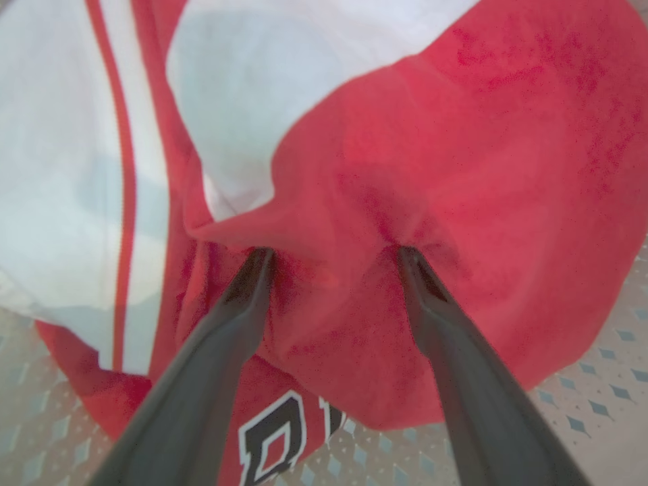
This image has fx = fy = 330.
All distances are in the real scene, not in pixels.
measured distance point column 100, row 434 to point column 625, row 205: 248 millimeters
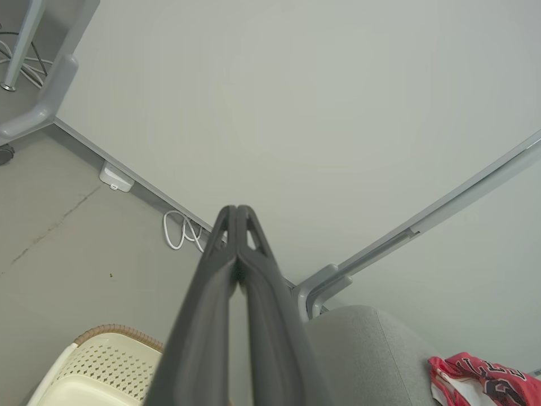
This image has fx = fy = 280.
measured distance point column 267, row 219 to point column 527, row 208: 753 millimeters
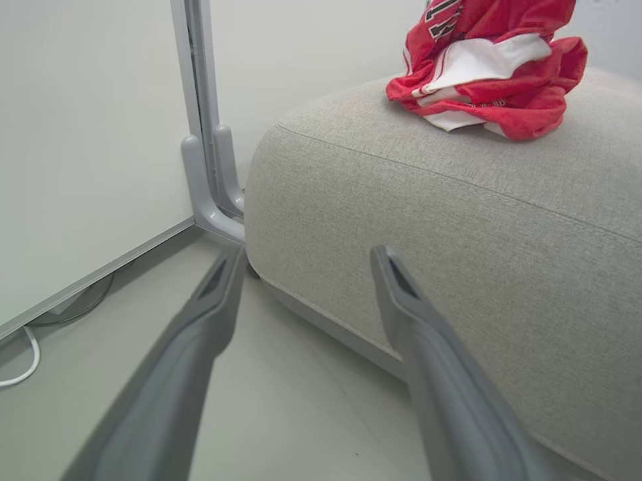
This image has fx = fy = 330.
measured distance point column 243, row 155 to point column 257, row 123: 78 millimeters
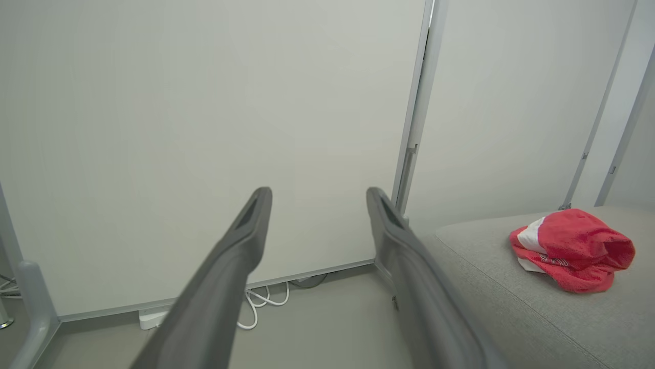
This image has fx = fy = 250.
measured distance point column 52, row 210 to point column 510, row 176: 1486 millimeters
